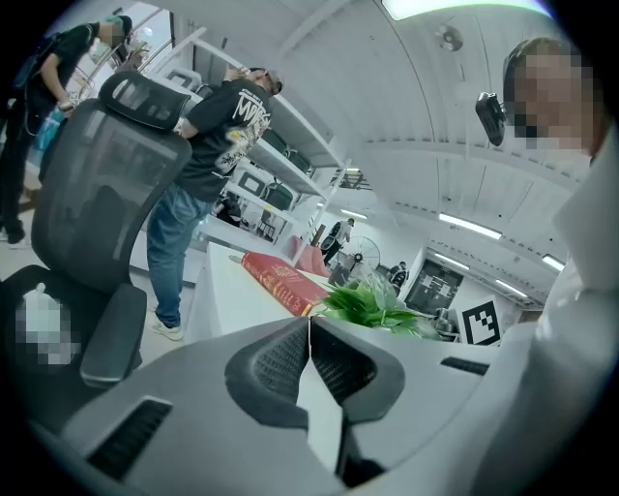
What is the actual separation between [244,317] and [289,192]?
1.435 metres

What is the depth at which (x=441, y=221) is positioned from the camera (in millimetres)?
2711

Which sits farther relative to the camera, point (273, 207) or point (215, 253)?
point (273, 207)

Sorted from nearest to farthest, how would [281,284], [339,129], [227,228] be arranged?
[281,284] < [227,228] < [339,129]

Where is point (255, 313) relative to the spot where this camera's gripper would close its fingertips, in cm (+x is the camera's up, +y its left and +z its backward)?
(-8.0, 11.2, -15.1)

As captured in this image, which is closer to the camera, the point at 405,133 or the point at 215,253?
the point at 215,253

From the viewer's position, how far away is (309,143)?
1434mm

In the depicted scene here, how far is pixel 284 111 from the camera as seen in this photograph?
3.450 feet

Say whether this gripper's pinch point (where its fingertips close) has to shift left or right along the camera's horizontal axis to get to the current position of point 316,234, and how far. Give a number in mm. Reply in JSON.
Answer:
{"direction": "right", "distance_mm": 271}

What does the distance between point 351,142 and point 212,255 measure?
274.2 cm

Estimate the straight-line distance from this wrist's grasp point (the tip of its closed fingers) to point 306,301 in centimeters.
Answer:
22.0

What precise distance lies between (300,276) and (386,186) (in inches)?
140.95

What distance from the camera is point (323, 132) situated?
228.3 cm

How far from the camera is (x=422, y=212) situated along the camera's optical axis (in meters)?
3.064

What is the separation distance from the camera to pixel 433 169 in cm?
181.2

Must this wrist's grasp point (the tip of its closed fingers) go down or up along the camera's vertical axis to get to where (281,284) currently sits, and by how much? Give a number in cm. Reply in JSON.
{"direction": "down", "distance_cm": 4.5}

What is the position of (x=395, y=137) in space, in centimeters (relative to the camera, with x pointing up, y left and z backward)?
(166.7, -132.5, -175.3)

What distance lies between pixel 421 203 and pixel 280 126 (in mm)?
3393

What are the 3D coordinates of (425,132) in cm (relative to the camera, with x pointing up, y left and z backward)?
(151.8, -155.7, -135.0)

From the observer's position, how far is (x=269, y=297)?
1.132 ft

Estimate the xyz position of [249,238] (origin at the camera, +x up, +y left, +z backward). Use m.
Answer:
(0.076, 0.716, -1.669)

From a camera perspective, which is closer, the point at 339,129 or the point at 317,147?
the point at 317,147

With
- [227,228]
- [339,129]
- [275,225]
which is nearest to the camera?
[227,228]

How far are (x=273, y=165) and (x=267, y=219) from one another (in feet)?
9.180

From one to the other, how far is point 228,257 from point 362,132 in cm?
277.1

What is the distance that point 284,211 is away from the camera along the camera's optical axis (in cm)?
149.3

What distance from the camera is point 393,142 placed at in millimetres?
1827
